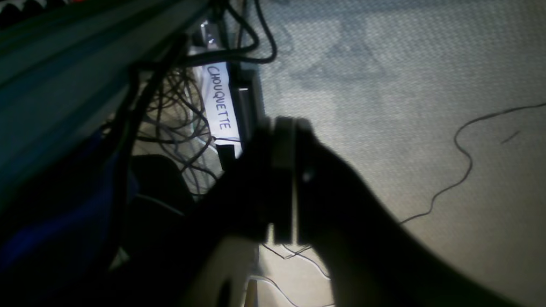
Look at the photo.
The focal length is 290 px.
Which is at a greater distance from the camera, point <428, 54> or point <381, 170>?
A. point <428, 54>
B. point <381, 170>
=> B
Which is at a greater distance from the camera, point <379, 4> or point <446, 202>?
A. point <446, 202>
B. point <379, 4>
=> A
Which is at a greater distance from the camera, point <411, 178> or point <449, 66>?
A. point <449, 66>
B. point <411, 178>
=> B
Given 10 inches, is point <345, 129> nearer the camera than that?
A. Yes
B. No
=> B
